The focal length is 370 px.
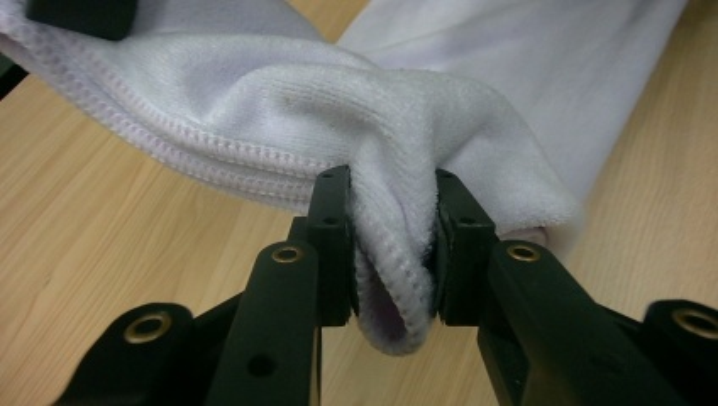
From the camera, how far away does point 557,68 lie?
0.726 feet

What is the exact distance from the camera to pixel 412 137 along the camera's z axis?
0.298 feet

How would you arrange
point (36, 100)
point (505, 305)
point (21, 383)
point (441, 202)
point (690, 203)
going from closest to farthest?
point (505, 305) → point (441, 202) → point (690, 203) → point (21, 383) → point (36, 100)

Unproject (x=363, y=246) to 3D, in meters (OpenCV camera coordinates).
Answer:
(0.001, 0.010, 0.087)

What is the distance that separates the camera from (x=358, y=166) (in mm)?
97

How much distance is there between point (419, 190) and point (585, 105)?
0.170 meters

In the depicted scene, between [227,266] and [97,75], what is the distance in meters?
0.143

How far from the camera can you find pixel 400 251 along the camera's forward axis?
0.082 meters

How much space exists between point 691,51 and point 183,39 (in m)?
0.276

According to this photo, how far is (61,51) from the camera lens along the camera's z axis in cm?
9.5

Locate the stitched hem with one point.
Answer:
(386, 283)

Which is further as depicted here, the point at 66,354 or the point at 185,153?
the point at 66,354

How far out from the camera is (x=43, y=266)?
0.259 metres

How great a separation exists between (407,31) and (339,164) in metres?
0.209

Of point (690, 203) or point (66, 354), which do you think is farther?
point (66, 354)

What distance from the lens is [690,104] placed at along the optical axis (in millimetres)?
202

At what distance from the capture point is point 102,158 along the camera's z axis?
30.0cm

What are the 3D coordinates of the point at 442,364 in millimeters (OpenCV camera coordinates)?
(39, 75, 170)
